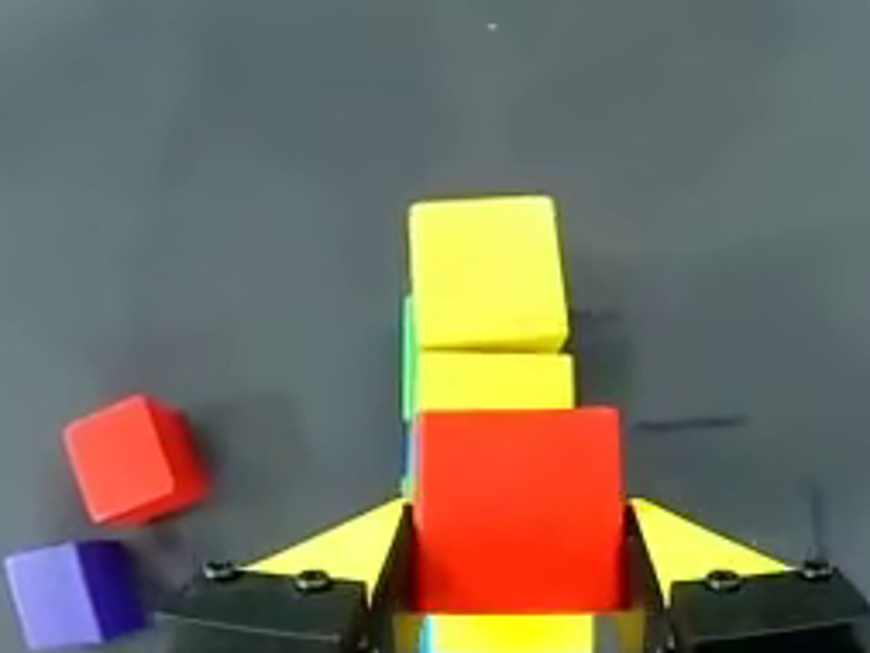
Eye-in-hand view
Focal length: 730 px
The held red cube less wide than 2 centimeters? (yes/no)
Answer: No.
